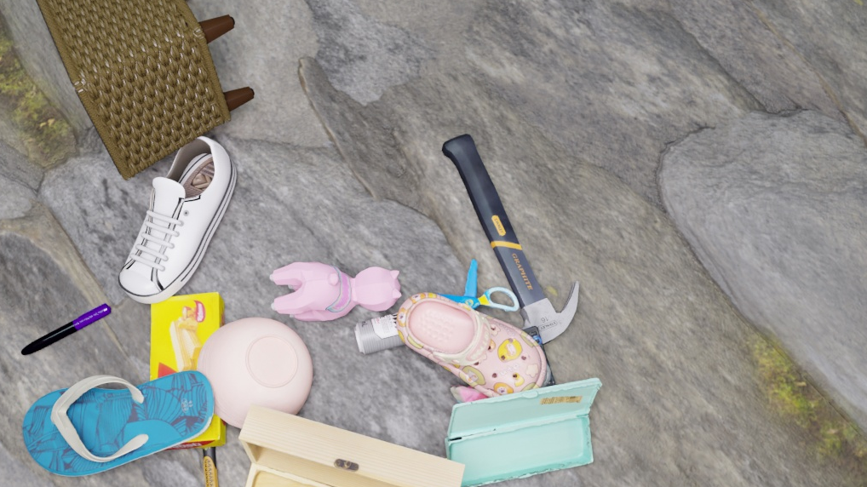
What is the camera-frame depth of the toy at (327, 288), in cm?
101.7
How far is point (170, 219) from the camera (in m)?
0.997
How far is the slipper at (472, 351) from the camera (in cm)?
95.3
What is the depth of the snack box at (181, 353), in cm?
102.5
